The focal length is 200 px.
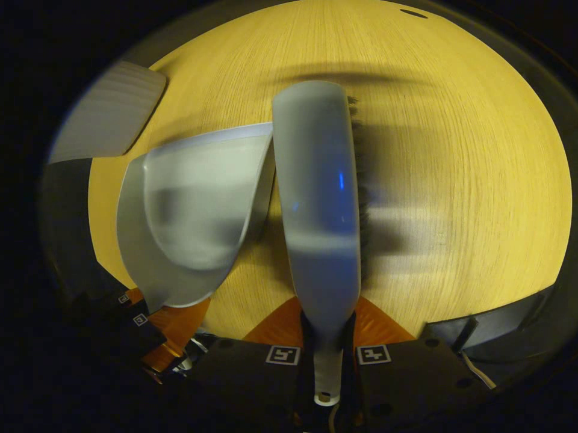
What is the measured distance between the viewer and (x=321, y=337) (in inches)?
3.56

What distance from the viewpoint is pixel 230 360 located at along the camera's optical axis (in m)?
0.054

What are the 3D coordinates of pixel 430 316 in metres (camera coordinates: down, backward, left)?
(0.093, -0.113, -0.116)

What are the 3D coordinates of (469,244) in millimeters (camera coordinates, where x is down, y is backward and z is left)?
(19, -96, -126)

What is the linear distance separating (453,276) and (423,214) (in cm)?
6.4

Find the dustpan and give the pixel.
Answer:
(195, 210)

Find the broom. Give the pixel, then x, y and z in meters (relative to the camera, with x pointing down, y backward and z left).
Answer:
[317,198], at (-0.008, -0.076, -0.011)

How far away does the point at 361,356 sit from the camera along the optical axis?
53mm

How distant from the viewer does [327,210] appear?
76 mm

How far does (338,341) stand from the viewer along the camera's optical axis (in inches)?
3.51

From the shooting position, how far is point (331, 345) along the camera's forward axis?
0.090 meters

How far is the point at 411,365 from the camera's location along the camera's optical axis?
0.040 metres

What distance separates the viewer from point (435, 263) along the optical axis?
4.20 inches

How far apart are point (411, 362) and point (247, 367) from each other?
61 millimetres

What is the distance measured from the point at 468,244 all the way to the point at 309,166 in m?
0.126
